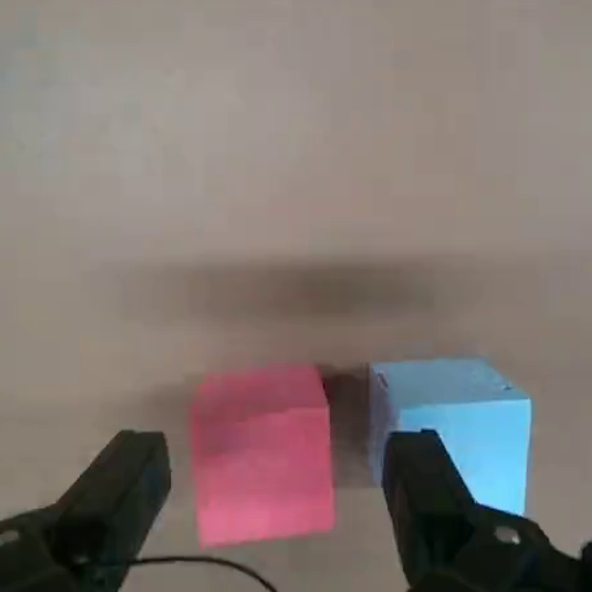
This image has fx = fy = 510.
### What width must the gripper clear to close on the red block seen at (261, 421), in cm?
5.8

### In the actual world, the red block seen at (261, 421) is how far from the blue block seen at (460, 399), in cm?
9.0

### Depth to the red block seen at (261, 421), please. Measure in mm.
215

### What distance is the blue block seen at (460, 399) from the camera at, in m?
0.228

